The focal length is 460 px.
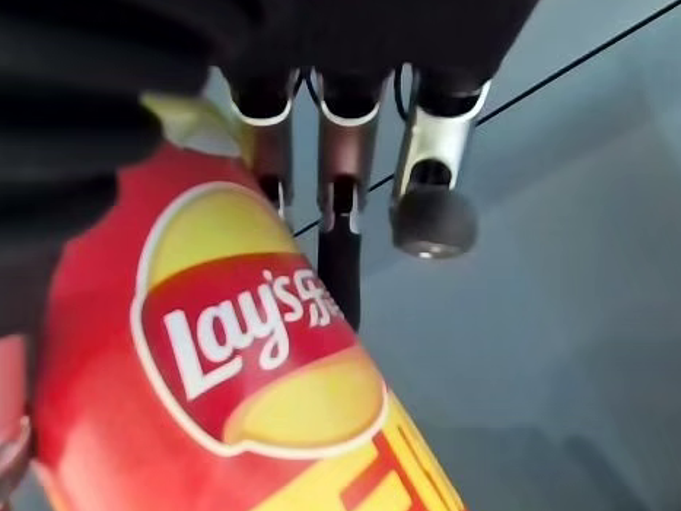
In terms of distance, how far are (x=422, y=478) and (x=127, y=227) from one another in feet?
0.212

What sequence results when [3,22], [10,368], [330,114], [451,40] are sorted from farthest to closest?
[330,114], [451,40], [10,368], [3,22]

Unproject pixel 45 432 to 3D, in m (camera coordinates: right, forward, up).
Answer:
(-0.049, 0.070, -0.029)

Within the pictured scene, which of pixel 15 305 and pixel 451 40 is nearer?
pixel 15 305

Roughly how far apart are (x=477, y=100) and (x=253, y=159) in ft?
0.197

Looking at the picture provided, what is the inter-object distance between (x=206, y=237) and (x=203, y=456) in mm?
35

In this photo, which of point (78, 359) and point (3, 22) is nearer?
point (3, 22)

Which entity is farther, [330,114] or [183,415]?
[330,114]

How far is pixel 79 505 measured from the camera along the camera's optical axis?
6.7 cm

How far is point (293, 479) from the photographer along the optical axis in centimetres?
6.8

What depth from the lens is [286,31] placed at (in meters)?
0.074

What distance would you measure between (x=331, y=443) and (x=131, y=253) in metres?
0.045

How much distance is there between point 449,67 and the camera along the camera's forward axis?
0.289 feet

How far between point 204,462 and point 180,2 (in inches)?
2.33

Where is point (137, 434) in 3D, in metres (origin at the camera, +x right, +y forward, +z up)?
(-0.031, 0.066, -0.027)

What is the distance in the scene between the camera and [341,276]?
0.143 m

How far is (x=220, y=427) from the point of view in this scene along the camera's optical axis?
68mm

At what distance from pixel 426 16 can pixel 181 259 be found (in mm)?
53

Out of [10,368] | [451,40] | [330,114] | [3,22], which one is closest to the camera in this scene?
[3,22]

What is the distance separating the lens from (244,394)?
72mm

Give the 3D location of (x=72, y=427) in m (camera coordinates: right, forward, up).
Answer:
(-0.043, 0.068, -0.027)

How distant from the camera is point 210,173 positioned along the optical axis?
0.089 m

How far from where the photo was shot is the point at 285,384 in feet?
0.240
